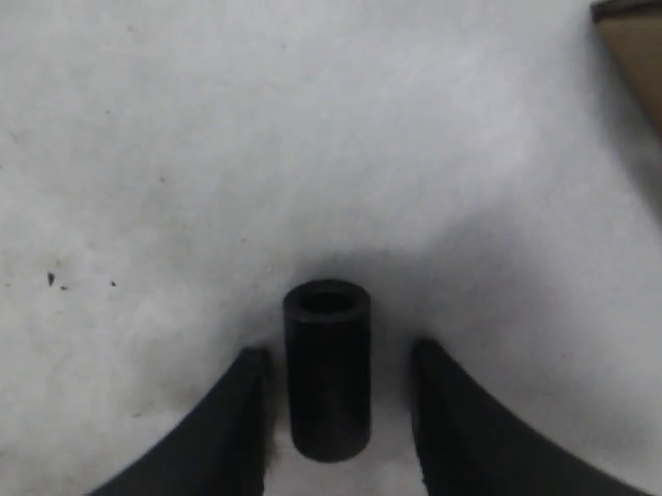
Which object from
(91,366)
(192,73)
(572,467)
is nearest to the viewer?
(572,467)

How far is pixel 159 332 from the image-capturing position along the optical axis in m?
0.11

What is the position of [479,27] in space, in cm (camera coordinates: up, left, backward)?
(3.5, -2.5, -9.0)

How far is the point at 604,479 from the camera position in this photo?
0.07 metres

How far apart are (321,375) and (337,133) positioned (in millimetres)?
46

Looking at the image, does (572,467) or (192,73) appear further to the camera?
(192,73)

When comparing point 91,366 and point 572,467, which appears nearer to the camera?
point 572,467

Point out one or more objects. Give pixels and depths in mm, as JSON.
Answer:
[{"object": "black sleeve", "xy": [328, 373], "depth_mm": 97}]

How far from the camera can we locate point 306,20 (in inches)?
3.45

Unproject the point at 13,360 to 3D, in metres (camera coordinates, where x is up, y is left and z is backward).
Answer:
(-0.029, 0.071, -0.112)

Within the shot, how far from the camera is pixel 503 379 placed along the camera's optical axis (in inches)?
4.74

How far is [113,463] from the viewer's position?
12.5 cm

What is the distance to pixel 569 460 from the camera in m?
0.07

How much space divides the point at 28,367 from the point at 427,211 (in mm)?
94

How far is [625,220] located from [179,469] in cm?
9.5

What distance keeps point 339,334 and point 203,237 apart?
0.03 m

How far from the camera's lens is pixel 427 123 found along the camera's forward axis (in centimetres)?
9.5

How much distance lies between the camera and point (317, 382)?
0.10m
